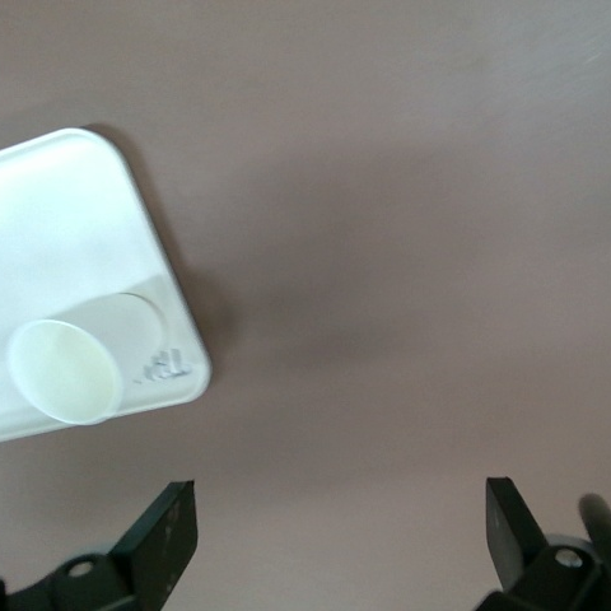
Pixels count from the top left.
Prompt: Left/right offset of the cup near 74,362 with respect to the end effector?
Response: Just about 17.9 centimeters to the left.

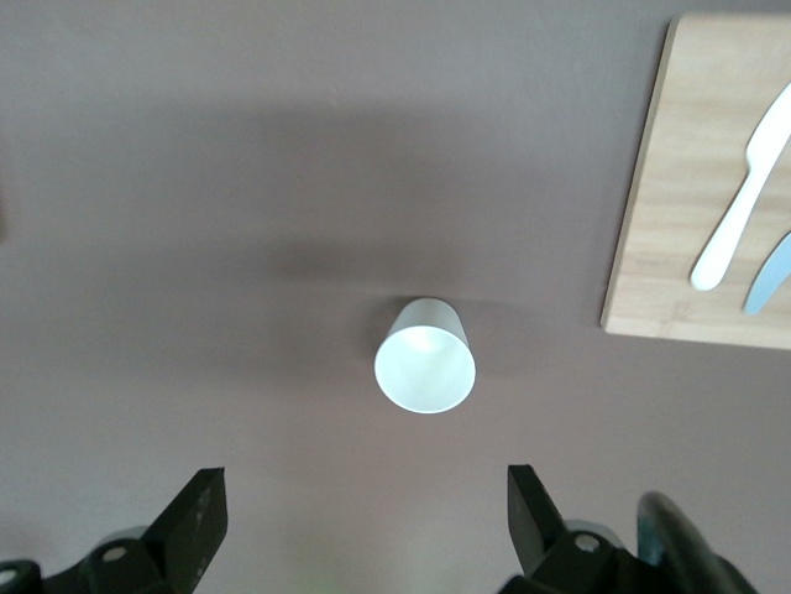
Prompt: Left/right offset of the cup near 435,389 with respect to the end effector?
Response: Just about 4.3 centimeters to the right.

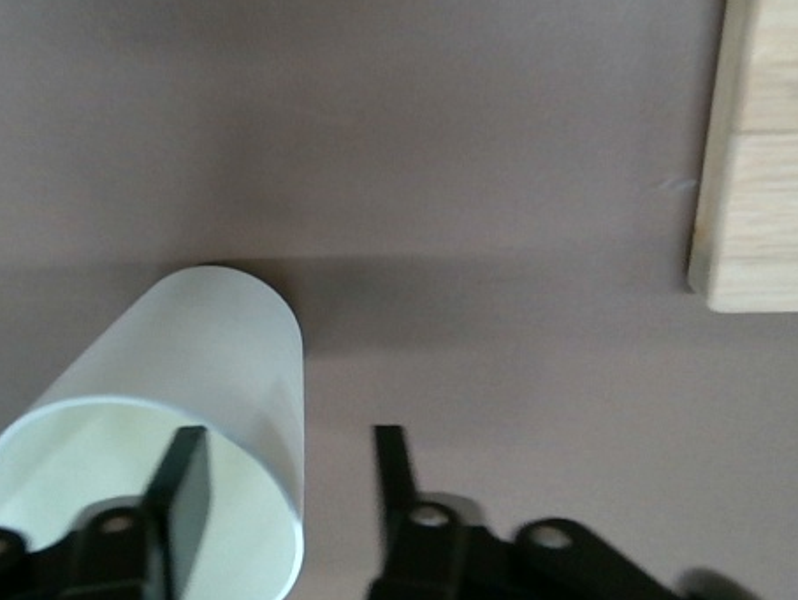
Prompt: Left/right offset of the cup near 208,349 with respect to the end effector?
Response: Just about 2.0 centimeters to the left.

